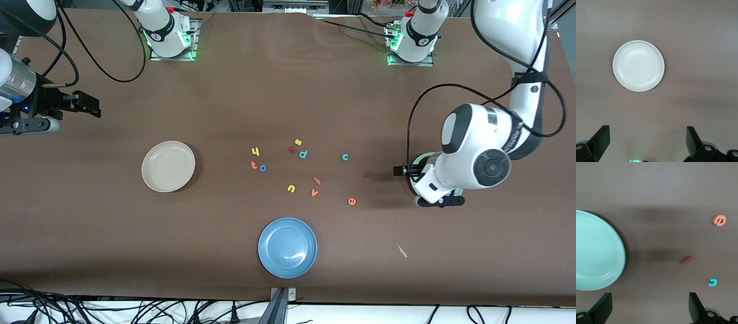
How far is the green plate at (582, 248) in front of your fingers, counting only the direction they point? 15.3 centimetres
Based on the wrist camera, what up or down move of the end effector aligns it with the green plate at (582, 248)? 4.1 centimetres up
Sideways distance, fingertips to the green plate at (582, 248)? 17.2 centimetres to the left
